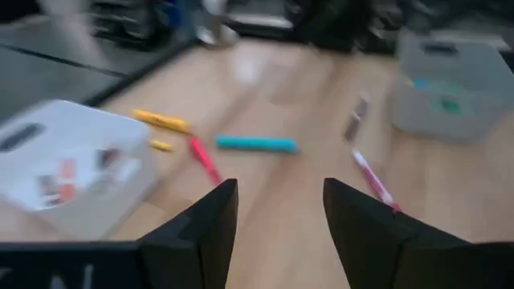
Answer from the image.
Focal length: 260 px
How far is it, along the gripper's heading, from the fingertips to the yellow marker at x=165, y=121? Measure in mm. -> 331 millimeters
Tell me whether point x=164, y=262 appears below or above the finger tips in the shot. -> Below
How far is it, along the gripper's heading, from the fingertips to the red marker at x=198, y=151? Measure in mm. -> 264 millimeters
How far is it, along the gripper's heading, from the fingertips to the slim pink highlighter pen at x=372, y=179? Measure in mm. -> 205 millimeters
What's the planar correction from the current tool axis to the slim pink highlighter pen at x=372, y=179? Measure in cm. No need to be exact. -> 14 centimeters to the right and 10 centimeters down
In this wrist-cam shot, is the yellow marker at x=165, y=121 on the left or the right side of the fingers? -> Left
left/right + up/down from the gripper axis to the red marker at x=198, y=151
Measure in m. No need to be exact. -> 0.10 meters to the left and 0.08 meters down
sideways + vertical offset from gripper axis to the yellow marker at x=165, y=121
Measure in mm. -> 171 millimeters to the left and 54 millimeters down
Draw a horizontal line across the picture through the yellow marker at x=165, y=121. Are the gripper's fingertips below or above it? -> Below
